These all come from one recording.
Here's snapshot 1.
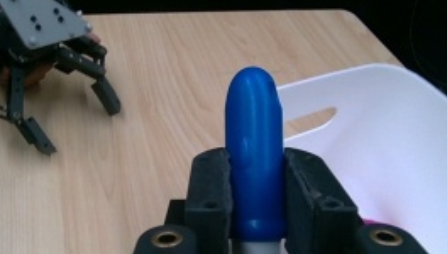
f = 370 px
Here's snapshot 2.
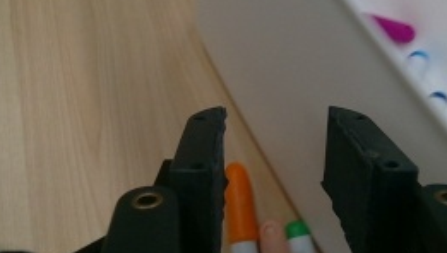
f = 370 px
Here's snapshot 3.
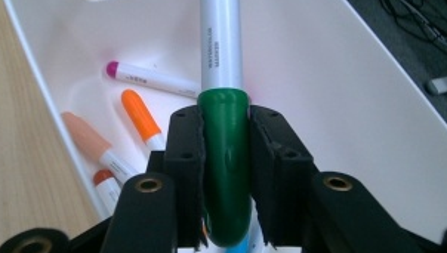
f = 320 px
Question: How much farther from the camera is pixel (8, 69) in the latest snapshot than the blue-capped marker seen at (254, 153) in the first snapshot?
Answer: 6.1 inches

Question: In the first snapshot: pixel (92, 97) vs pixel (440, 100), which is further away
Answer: Pixel (92, 97)

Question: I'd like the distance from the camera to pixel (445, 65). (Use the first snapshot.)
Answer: 61.6 inches

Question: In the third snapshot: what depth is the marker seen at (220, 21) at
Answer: 4.4 inches

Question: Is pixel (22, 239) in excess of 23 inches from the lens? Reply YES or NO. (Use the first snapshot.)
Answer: NO

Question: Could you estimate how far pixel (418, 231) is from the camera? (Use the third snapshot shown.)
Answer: 8.8 inches

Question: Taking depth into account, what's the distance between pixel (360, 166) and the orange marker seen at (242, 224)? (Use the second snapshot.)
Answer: 5.7 inches

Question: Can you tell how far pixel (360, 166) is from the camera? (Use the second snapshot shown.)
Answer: 3.0 inches

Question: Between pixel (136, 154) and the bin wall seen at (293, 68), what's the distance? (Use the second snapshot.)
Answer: 4.7 inches

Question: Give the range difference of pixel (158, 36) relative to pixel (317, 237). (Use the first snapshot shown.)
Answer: 18.2 inches

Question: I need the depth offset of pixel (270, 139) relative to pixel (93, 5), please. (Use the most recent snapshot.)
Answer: -5.1 inches

